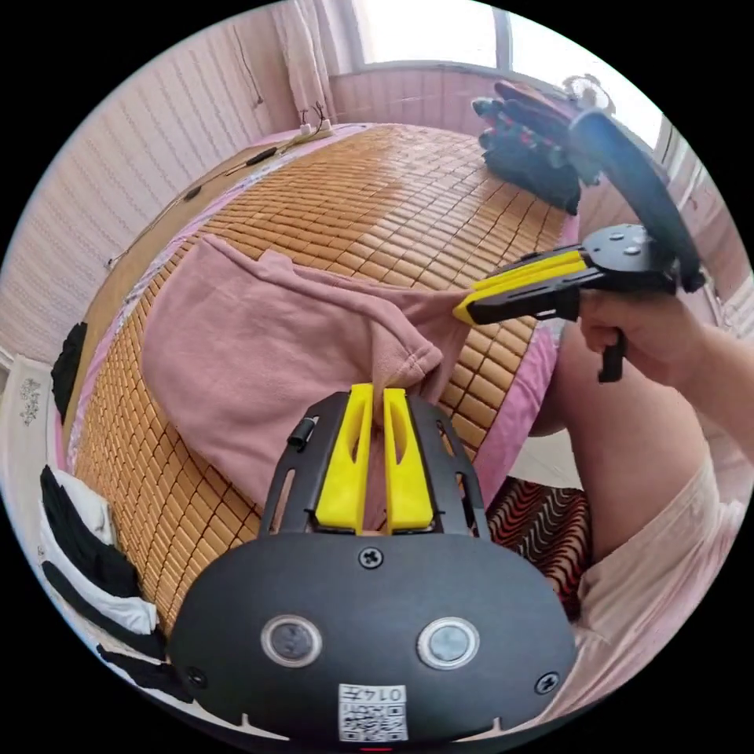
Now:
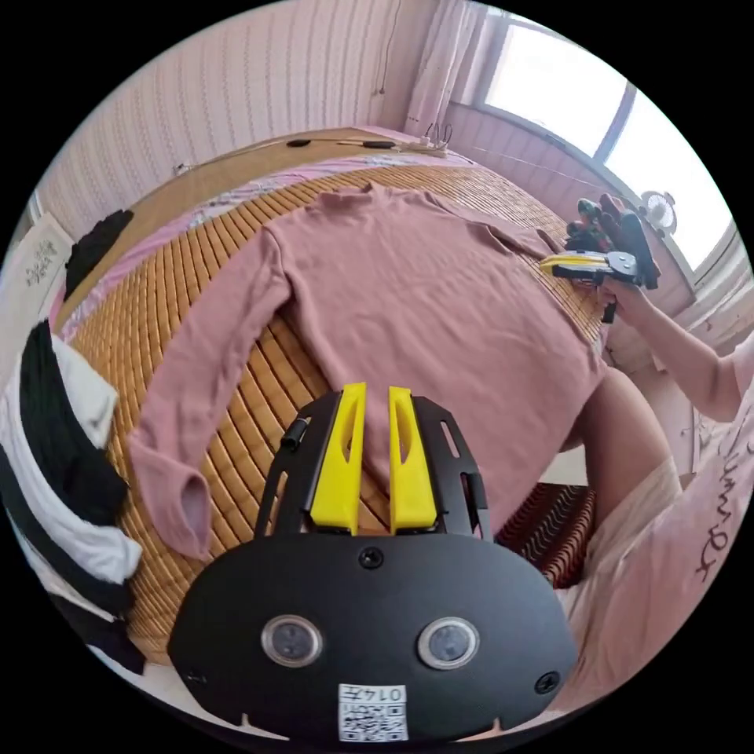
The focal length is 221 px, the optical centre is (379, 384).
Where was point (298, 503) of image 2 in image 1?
on the gripper
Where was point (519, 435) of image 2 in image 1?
hidden
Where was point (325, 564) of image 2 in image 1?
on the gripper
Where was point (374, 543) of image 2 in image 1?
on the gripper
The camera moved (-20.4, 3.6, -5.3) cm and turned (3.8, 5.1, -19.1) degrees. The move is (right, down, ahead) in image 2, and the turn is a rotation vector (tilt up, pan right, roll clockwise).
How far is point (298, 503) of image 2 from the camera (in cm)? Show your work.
Match in image 1: it moves with the camera, so can't triangulate
Depth ≈ 6.2 cm
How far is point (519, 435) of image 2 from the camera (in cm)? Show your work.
Match in image 1: hidden, so can't triangulate
Depth ≈ 24.7 cm
